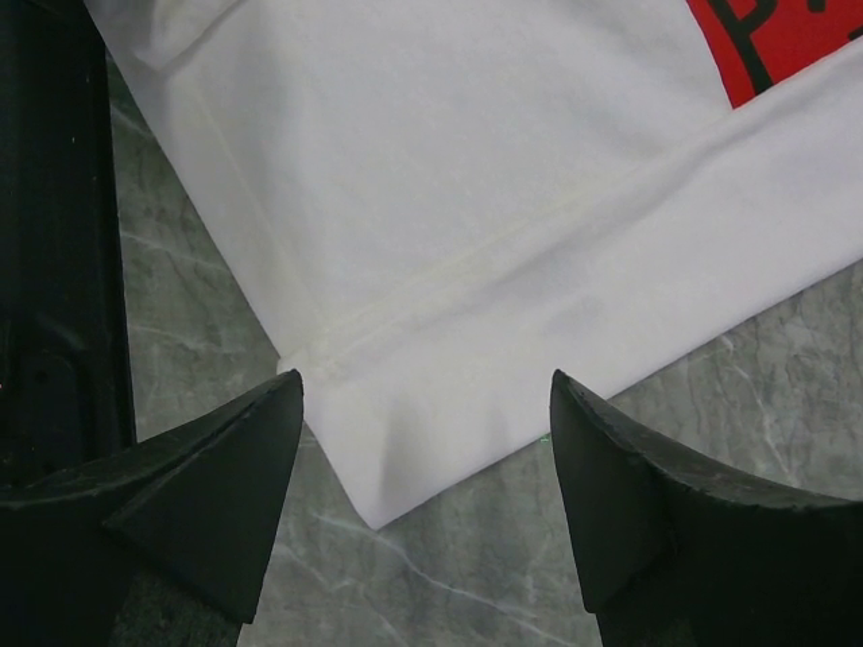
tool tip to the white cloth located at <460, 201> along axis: 10cm
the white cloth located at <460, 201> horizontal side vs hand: right
